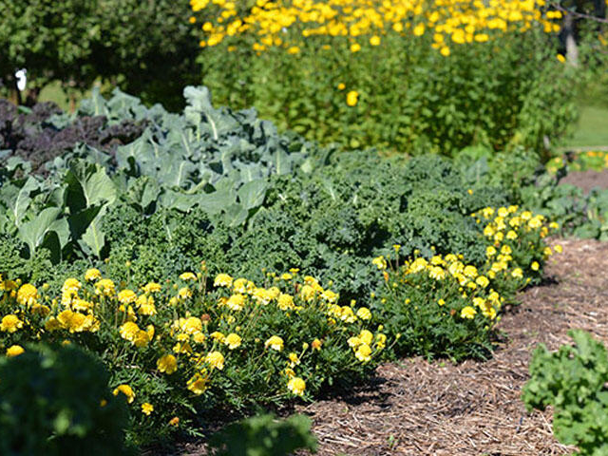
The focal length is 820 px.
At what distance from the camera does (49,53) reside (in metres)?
11.6

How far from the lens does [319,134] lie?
9346 millimetres

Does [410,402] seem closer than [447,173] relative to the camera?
Yes

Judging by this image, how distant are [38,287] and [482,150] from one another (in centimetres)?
654

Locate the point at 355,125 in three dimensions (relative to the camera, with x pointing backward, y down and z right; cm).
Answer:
(-913, -113, 57)

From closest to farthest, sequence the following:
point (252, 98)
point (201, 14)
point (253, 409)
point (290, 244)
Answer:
point (253, 409), point (290, 244), point (252, 98), point (201, 14)

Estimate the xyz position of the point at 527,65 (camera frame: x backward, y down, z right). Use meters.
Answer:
(-9.42, -1.85, 2.54)

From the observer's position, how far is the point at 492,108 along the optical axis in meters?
9.48

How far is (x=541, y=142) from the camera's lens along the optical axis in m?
10.1

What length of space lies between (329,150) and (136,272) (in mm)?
3130

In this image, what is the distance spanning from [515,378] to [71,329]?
7.48 ft

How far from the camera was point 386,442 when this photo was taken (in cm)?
332

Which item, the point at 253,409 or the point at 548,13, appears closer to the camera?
the point at 253,409

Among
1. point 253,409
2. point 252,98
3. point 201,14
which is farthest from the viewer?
point 201,14

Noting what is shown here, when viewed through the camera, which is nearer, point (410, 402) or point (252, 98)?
point (410, 402)

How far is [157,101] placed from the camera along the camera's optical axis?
13317 millimetres

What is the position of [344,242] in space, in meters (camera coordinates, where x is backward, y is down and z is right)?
(-4.49, 0.08, 0.22)

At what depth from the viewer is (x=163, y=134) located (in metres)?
6.63

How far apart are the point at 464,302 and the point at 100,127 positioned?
11.7 ft

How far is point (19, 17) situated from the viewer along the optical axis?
36.8 feet

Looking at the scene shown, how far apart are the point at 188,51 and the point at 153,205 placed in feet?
28.6

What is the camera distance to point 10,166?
5153mm

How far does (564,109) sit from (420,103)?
2.07 meters
